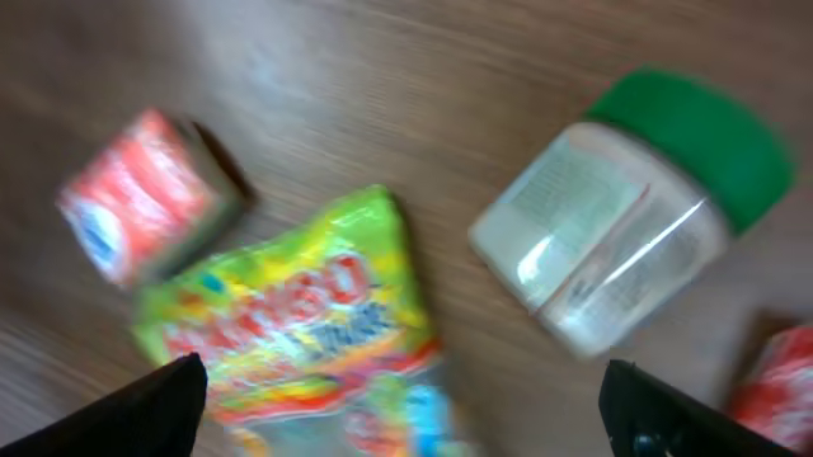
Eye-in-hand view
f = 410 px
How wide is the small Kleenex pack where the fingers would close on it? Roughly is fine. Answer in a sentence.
To fit around the small Kleenex pack, the fingers should spread 8 centimetres.
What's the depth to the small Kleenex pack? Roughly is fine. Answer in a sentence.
Along the camera's viewing axis, the small Kleenex pack is 19 centimetres out.
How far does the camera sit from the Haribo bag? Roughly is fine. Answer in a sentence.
The photo places the Haribo bag at a depth of 18 centimetres.
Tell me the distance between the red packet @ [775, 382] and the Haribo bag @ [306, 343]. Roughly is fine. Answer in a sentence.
The distance separating the red packet and the Haribo bag is roughly 20 centimetres.
